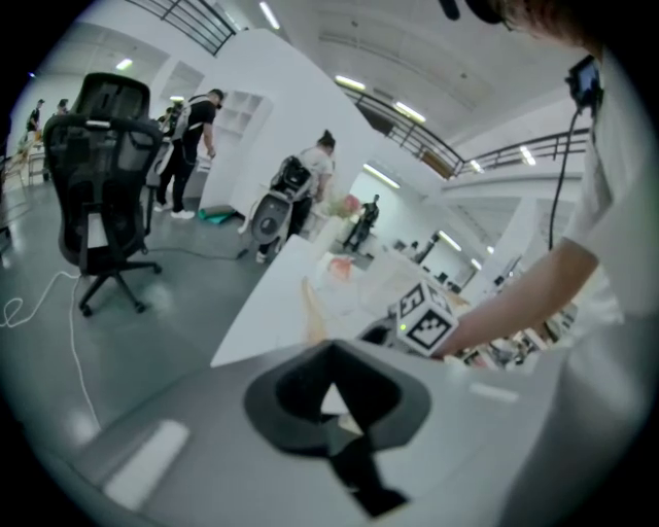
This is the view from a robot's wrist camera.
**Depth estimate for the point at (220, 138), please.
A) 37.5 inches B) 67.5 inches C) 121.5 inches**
B

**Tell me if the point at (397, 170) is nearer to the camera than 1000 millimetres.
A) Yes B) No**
B

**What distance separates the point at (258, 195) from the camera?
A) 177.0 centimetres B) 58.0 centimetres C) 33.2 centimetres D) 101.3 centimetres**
A

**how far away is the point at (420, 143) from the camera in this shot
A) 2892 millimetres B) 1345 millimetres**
A

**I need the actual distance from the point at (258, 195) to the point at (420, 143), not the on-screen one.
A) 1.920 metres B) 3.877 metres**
B

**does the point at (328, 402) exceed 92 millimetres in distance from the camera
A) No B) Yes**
B

